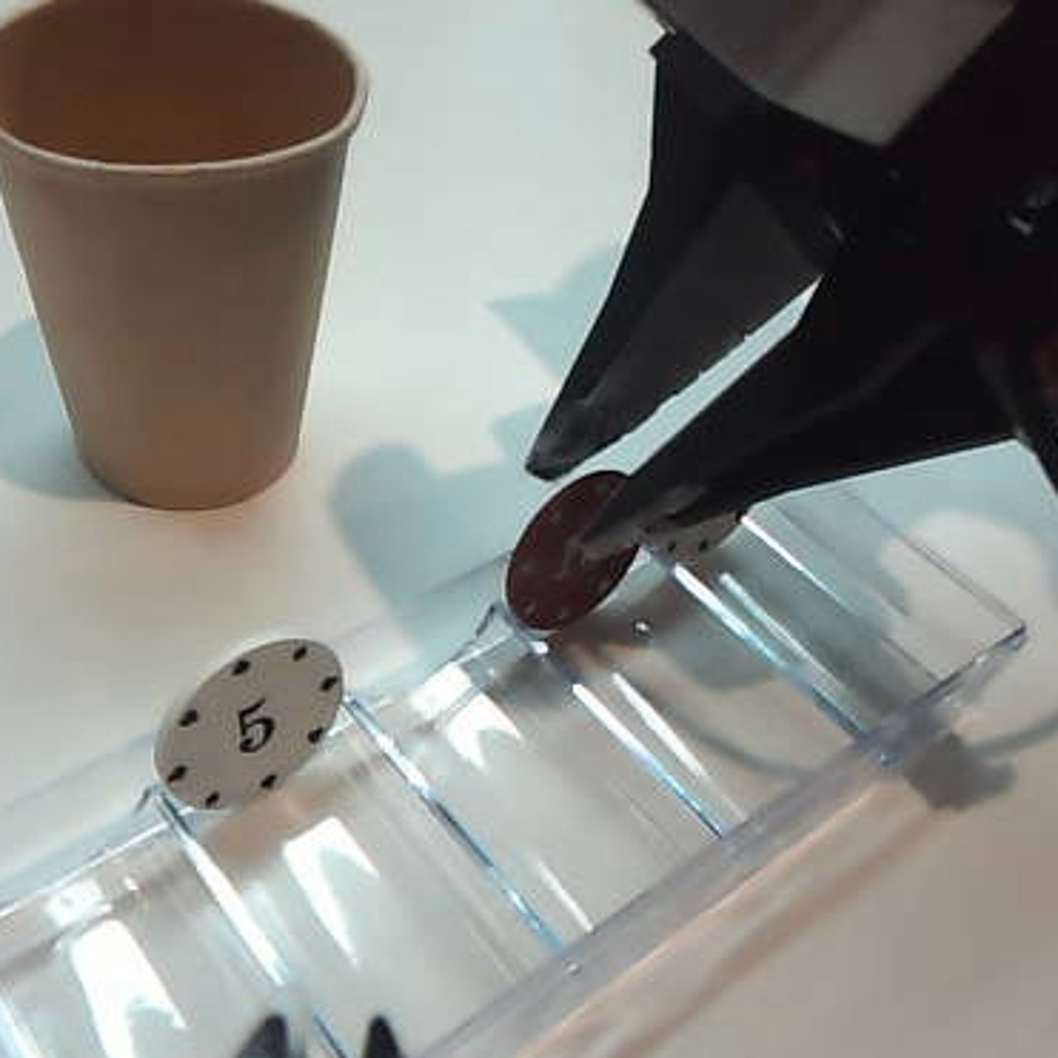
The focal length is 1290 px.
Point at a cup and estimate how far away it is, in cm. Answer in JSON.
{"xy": [169, 126], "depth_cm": 28.1}
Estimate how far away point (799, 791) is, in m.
0.240
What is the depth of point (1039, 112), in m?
0.201
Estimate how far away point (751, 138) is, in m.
0.227
